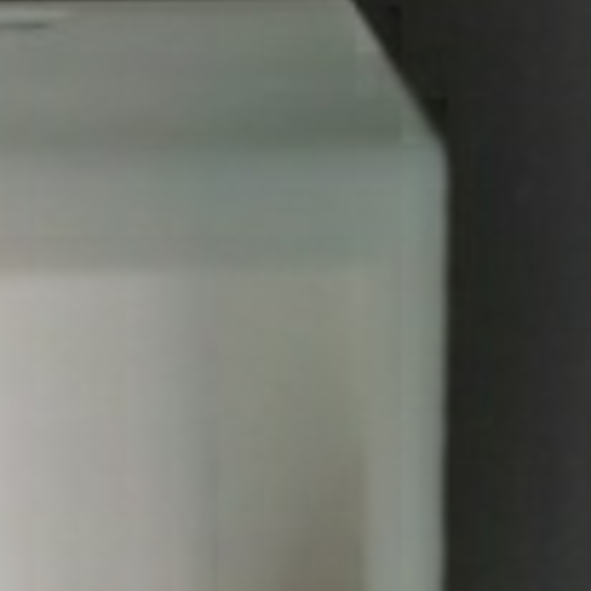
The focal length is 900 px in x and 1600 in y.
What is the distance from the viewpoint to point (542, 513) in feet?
0.609

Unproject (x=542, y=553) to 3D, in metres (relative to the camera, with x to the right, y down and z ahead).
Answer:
(0.051, 0.030, 0.187)

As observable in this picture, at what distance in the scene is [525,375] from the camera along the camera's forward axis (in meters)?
0.182

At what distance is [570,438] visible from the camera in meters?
0.184

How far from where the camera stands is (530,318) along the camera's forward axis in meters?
0.181

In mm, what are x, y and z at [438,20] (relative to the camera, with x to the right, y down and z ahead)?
(28, -30, 174)

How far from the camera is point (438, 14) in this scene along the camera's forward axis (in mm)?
173

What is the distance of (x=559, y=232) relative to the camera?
178 millimetres

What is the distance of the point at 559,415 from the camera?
0.601ft

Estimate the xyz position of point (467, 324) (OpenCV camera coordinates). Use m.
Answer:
(0.035, 0.003, 0.181)

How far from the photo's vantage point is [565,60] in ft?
0.571

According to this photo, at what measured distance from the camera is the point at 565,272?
0.179m
